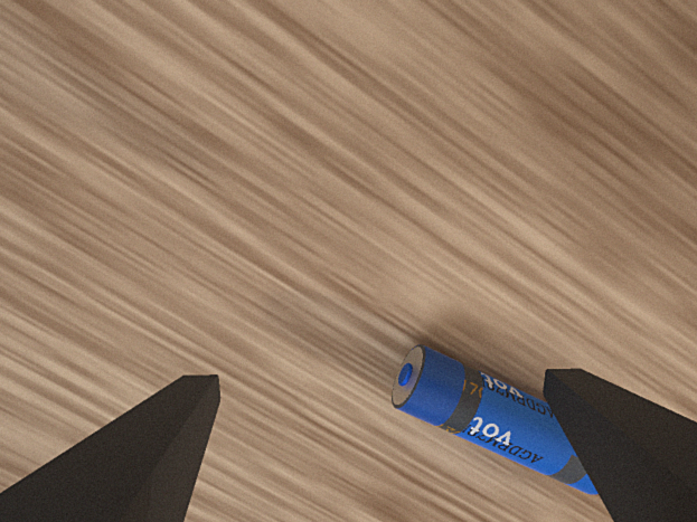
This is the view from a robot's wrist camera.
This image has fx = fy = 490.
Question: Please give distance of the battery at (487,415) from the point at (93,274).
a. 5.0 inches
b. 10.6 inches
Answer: a. 5.0 inches

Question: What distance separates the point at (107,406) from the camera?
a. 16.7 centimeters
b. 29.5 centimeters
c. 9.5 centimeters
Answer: a. 16.7 centimeters

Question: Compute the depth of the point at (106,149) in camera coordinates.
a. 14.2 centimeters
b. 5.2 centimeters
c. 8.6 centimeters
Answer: a. 14.2 centimeters

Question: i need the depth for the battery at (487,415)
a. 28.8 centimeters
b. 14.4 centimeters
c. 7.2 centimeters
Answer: b. 14.4 centimeters

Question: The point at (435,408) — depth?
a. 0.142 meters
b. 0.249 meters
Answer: a. 0.142 meters

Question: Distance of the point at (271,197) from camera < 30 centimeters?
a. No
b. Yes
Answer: b. Yes

